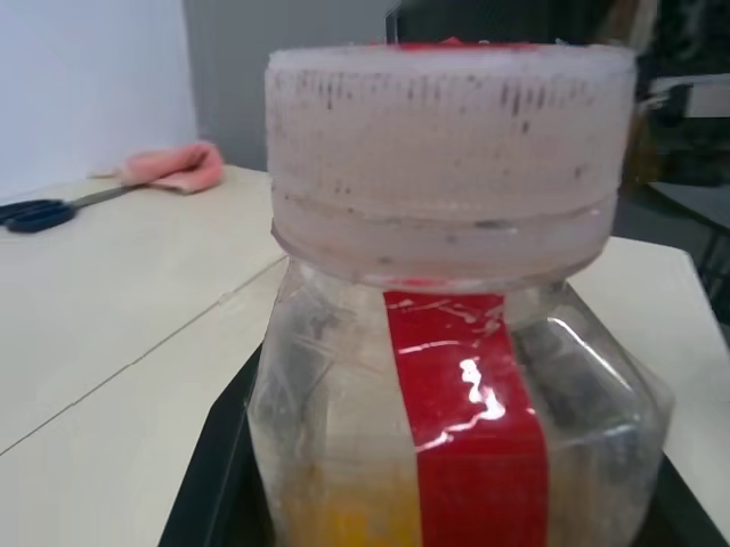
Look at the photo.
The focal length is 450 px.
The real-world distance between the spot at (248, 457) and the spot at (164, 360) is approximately 0.258 m.
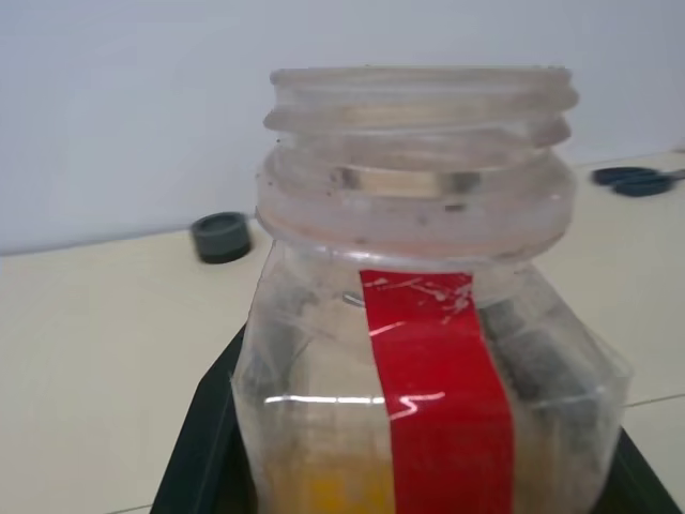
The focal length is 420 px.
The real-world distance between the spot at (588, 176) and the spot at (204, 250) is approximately 0.406 m.
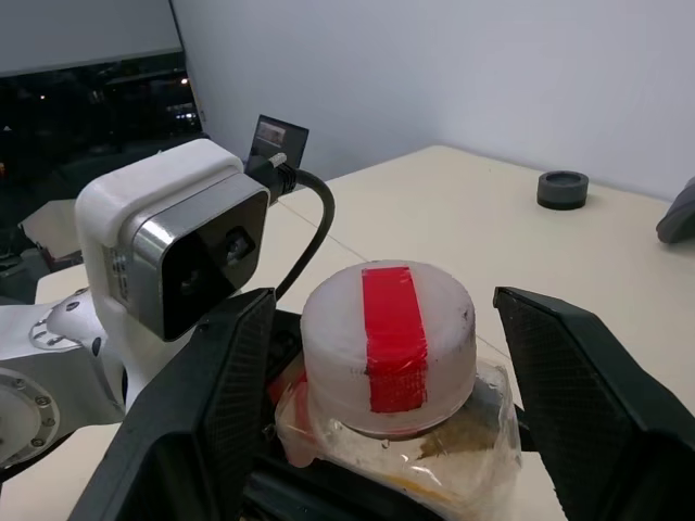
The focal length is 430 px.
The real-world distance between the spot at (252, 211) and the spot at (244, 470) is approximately 0.071 m.
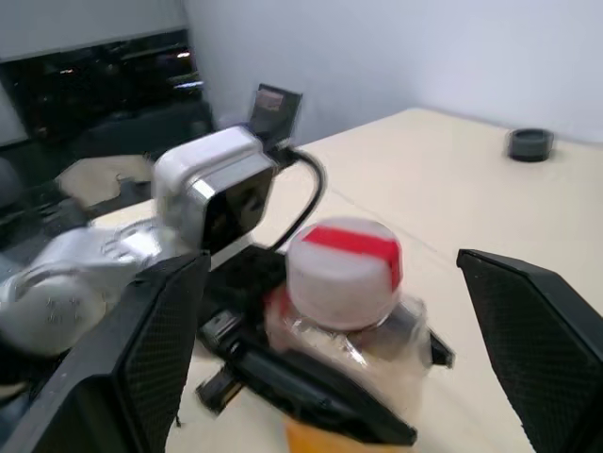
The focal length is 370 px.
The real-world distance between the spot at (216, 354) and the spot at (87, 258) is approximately 0.100 m.
